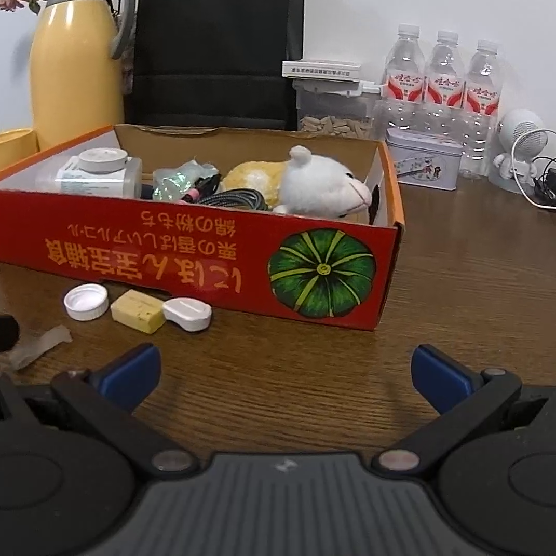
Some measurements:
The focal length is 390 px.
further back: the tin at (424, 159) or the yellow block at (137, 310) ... tin
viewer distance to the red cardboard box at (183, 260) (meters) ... 0.23
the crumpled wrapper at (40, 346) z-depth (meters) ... 0.19
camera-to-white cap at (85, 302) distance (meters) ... 0.22
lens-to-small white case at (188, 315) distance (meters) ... 0.21
